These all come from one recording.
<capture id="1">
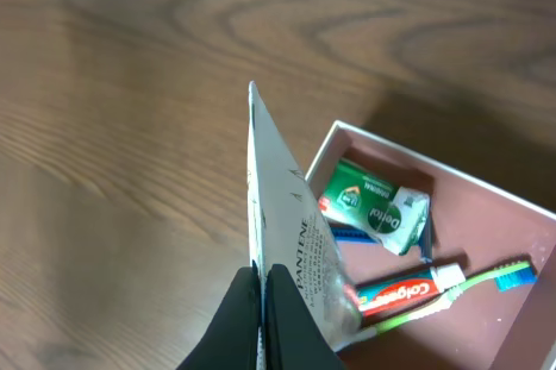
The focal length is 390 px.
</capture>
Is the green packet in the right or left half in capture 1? Right.
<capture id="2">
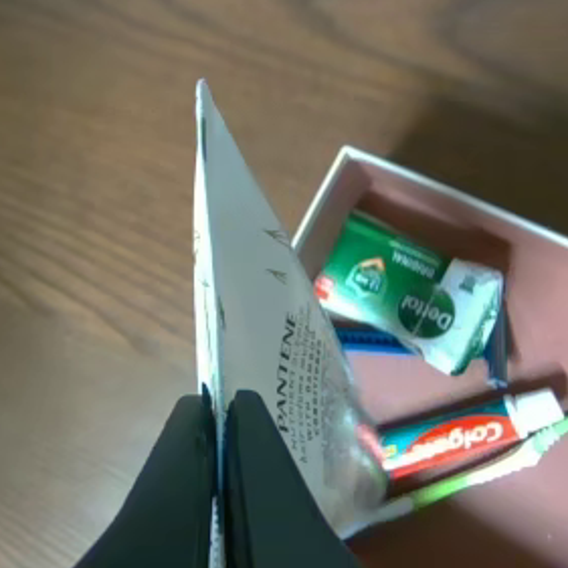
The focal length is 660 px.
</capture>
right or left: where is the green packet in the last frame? Right.
